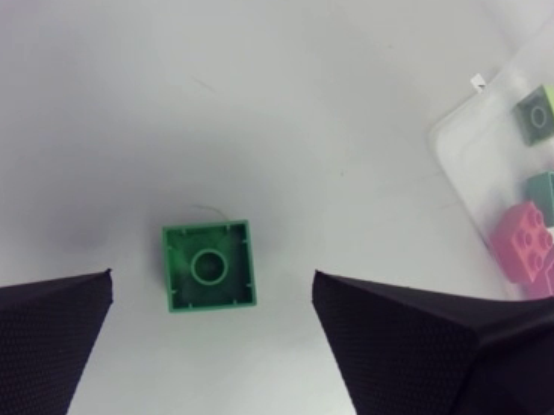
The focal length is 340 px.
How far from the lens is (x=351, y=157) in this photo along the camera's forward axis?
0.523ft

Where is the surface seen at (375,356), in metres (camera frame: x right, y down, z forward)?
(0.025, 0.036, 0.075)

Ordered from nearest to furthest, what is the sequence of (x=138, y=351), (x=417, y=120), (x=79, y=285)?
(x=79, y=285), (x=138, y=351), (x=417, y=120)

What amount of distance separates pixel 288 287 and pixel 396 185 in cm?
7.2

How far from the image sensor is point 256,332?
0.452 feet

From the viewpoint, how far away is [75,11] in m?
0.151

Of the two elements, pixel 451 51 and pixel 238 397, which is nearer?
pixel 238 397

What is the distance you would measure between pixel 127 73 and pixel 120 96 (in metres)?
0.013

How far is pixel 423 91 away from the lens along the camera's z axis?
0.176 meters

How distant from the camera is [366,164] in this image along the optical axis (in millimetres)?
160

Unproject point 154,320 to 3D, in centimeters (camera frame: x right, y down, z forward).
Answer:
(-5.0, 4.8, 13.1)

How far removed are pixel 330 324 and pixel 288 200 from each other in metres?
0.065

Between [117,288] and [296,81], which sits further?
[296,81]

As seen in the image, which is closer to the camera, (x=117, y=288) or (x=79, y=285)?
(x=79, y=285)

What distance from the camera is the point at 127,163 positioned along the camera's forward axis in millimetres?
141

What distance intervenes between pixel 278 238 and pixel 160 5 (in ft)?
0.471

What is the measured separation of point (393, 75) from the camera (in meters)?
0.174

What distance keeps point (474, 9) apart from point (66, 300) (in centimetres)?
31.1

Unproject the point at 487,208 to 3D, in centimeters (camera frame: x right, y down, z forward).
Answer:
(12.3, 0.2, 16.9)

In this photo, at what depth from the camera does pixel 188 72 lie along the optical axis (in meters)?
0.154

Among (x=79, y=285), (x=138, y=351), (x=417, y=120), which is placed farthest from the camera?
(x=417, y=120)

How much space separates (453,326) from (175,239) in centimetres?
10.0

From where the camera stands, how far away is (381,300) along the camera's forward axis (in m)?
0.074
